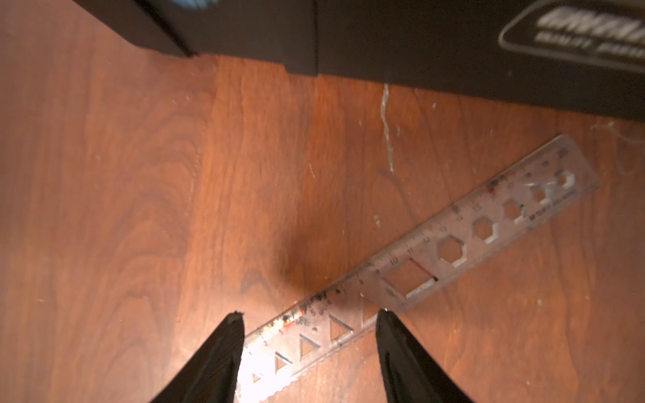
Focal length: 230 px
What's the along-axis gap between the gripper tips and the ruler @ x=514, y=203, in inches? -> In the gripper's forward direction, the gap from the tips to the ruler @ x=514, y=203 measures 1.7 in.
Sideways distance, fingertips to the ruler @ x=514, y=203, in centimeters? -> The side-to-side move that centers the gripper on the ruler @ x=514, y=203 is 10.4 cm to the right.
